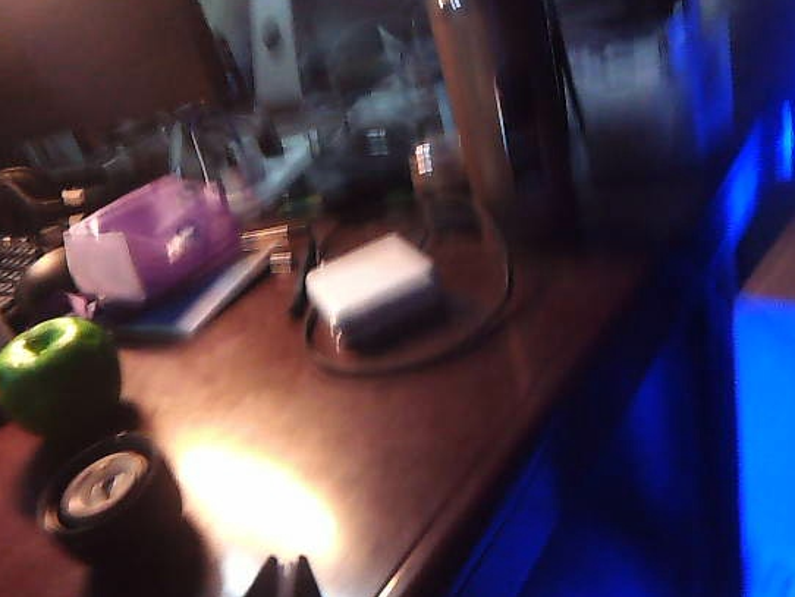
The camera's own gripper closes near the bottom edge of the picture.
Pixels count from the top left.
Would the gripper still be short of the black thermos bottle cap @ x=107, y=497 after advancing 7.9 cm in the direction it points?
yes

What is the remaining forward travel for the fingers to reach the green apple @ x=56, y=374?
27.5 cm

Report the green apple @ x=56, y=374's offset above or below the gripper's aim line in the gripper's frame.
down by 17.6 cm

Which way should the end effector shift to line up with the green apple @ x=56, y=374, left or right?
left

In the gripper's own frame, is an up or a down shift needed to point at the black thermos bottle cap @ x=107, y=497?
down

